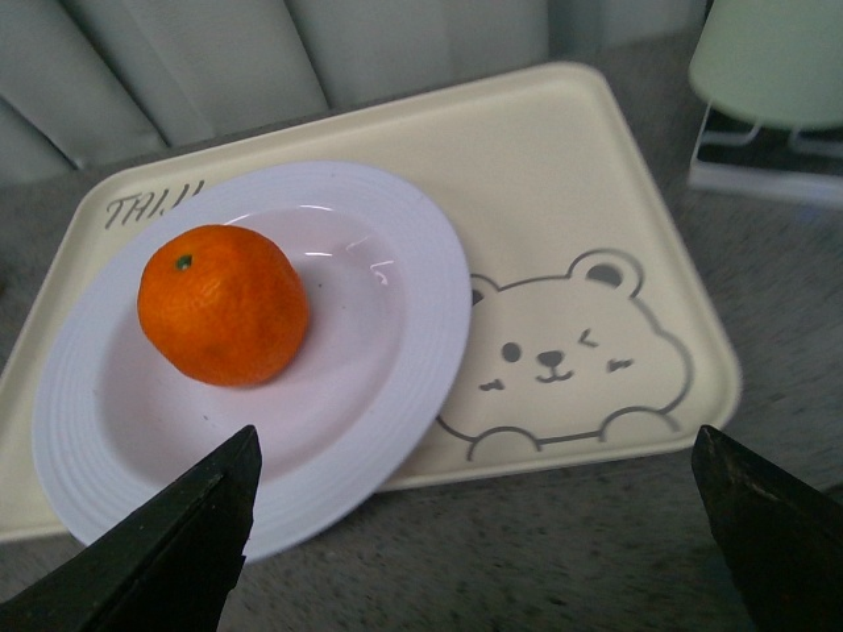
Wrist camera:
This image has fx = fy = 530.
* **L/R offset to the plate at pixel (121, 421) (centimetres; use signs: + is right):** -15.2
* **the orange at pixel (224, 312) depth estimate (centimetres):** 21.6
* **the orange at pixel (224, 312) lateral position vs fingertips (centimetres; use signs: + is right):** -9.0
* **the tray at pixel (601, 356) side-to-side offset (centimetres; positive means right):** 7.2
